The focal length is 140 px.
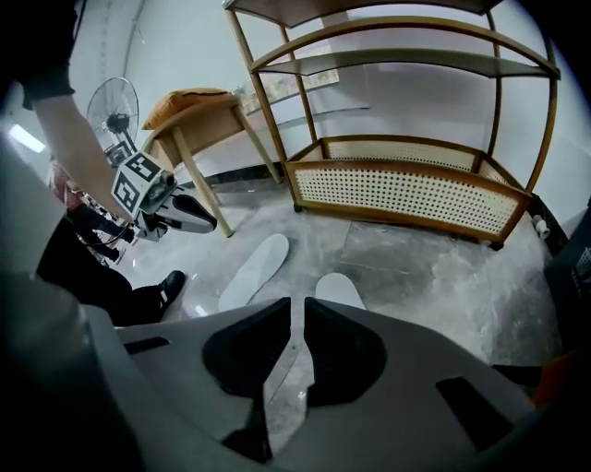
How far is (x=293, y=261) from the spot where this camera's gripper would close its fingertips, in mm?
273

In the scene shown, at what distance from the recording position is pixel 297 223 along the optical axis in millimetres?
481

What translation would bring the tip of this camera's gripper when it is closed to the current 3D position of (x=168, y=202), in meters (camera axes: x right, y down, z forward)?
(-0.219, -0.107, 0.088)

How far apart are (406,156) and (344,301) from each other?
544mm

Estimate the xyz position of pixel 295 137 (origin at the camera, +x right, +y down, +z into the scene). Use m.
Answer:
(-0.001, -0.446, 0.586)

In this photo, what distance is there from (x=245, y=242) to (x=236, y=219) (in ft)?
0.594

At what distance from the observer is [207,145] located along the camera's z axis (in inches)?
16.39

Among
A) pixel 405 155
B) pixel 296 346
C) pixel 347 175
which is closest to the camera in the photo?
pixel 296 346

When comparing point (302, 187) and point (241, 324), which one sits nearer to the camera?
point (241, 324)

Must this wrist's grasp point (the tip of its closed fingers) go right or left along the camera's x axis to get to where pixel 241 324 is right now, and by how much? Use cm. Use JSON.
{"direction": "left", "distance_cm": 2.2}

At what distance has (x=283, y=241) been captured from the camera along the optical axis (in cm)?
44.1

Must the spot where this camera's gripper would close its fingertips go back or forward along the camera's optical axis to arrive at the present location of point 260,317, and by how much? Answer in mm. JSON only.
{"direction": "back", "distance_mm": 33}

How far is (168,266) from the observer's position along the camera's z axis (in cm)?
51.9

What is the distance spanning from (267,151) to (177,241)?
70.8 cm

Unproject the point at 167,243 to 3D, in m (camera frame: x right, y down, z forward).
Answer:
(-0.787, 0.069, 0.679)

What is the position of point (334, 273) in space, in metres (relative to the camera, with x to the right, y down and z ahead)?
(0.087, 0.093, 0.306)

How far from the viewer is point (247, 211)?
632 mm

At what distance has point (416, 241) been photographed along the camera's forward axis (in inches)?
12.10

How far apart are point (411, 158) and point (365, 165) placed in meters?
0.326

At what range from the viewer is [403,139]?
1.210 feet

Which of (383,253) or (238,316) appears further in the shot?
(383,253)

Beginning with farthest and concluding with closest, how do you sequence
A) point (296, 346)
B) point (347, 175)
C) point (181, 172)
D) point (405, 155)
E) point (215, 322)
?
point (181, 172)
point (405, 155)
point (347, 175)
point (296, 346)
point (215, 322)

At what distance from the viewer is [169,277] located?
401 mm

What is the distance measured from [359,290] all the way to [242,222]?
508mm

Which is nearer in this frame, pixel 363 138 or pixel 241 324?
pixel 241 324

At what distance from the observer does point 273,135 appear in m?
0.345

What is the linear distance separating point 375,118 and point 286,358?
758mm
